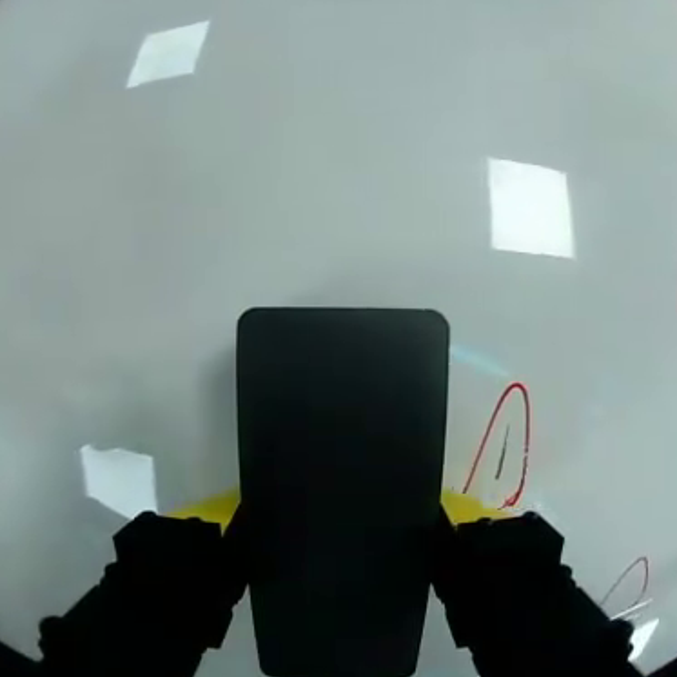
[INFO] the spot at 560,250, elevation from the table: 0.0 centimeters
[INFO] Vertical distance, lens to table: 11.5 centimeters
